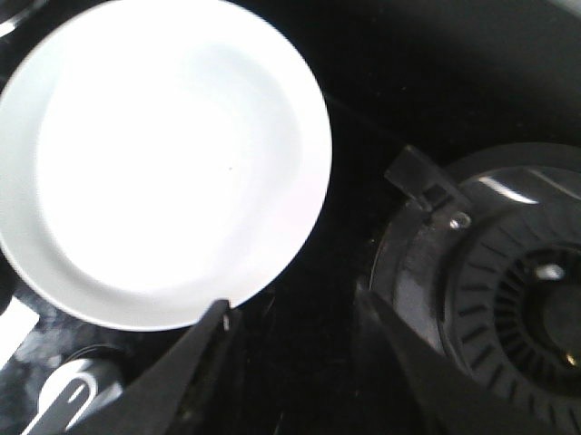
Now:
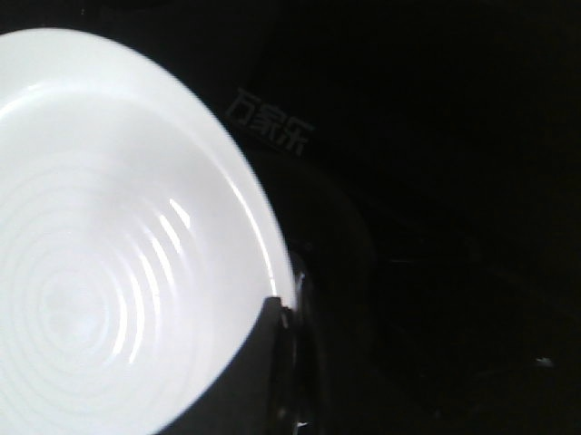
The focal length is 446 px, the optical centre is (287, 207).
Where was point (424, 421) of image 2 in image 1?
on the gripper
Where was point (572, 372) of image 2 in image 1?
out of view
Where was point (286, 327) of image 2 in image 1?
on the gripper
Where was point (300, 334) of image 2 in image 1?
on the gripper
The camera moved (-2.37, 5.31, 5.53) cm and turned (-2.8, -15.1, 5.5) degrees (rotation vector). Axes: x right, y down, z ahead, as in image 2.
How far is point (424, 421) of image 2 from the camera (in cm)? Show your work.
Same point in image 1: it moves with the camera, so can't triangulate
Depth ≈ 6.3 cm
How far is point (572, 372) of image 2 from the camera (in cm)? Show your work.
Same point in image 1: out of view, so can't triangulate
Depth ≈ 16.7 cm
